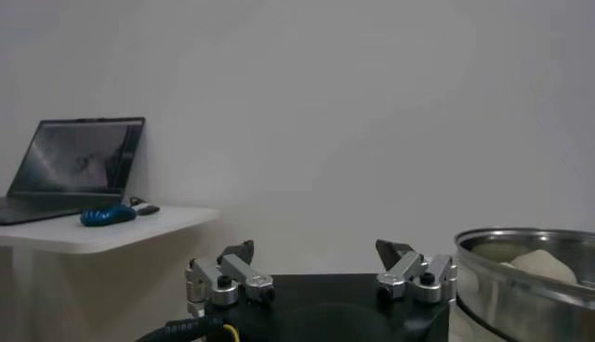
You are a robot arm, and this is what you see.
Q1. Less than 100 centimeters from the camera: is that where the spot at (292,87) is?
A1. yes

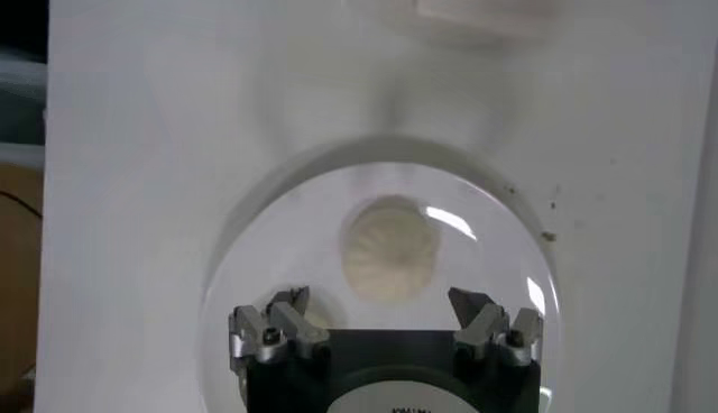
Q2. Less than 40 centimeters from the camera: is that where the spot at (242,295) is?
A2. yes

